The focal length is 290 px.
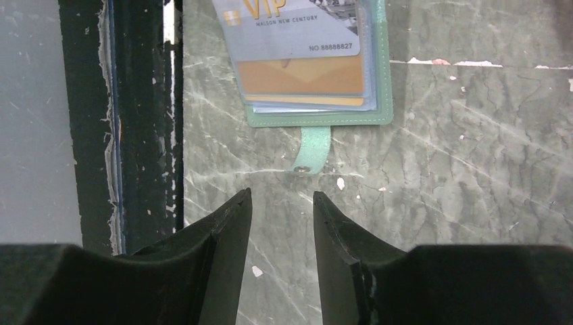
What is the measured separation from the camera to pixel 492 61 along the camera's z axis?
168 millimetres

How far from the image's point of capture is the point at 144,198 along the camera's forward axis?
0.269 m

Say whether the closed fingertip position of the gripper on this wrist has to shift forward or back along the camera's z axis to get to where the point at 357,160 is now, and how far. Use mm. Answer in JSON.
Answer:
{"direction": "forward", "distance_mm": 53}

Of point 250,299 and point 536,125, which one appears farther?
point 250,299

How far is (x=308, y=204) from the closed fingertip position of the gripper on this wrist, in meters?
0.075

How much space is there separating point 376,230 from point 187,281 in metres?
0.171

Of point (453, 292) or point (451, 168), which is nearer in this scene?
point (453, 292)

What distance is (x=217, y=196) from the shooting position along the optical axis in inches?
9.63

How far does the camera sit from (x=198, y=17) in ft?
0.722

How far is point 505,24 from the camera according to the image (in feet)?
0.534

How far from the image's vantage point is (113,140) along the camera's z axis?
262 millimetres

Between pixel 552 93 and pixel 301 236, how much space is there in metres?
0.180

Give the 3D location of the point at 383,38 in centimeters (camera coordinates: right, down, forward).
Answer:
(5.1, -6.8, 16.1)

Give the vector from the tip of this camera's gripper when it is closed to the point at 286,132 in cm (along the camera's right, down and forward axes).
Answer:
(0.2, -4.0, 6.5)

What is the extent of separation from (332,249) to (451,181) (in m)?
0.143

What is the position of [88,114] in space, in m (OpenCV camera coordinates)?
(-0.186, -0.043, 0.265)

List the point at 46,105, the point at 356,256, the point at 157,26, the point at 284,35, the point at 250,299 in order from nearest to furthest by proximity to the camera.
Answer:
the point at 356,256 → the point at 284,35 → the point at 157,26 → the point at 250,299 → the point at 46,105

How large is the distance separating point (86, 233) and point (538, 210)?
38.1 cm

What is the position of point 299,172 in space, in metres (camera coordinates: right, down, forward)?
(0.006, 0.009, 0.215)

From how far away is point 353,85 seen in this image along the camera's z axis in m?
0.171

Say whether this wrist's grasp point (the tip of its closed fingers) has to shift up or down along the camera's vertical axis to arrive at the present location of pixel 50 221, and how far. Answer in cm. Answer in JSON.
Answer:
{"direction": "down", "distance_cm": 4.7}

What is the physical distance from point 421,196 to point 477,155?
42 mm

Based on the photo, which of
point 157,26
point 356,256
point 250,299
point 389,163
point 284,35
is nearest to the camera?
point 356,256

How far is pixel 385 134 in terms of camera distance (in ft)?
0.635

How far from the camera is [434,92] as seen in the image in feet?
0.591

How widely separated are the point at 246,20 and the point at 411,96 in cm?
11.0

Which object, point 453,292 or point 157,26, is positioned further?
point 157,26
